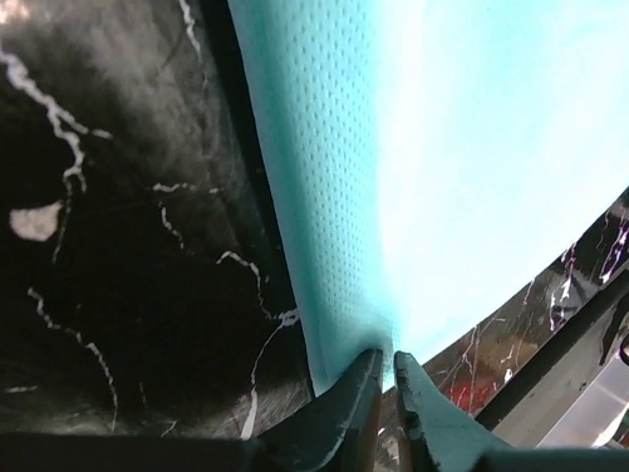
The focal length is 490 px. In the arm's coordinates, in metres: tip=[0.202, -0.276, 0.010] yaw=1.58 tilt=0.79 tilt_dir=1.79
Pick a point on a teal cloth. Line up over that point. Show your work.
Teal cloth: pixel (448, 137)
Where the gripper would land: (381, 365)
Error right in the picture ≈ 0.025 m
Error up in the picture ≈ 0.064 m
Picture right, in the arm's axes = (cos(yaw), sin(yaw)) = (cos(1.58), sin(1.58)) = (-0.009, 1.000)
Picture up, in the arm's axes = (-sin(yaw), cos(yaw)) = (-1.000, -0.009)
Move = error right · picture right + error up · picture up = 0.025 · (-0.009, 1.000) + 0.064 · (-1.000, -0.009) = (-0.064, 0.024) m
Target = tip + move = (0.202, -0.276) + (-0.064, 0.024) = (0.138, -0.252) m
Distance to move = √((-0.064)² + 0.024²) = 0.068 m
Lined up already (within 0.02 m)? 0.068 ≥ 0.02, so no
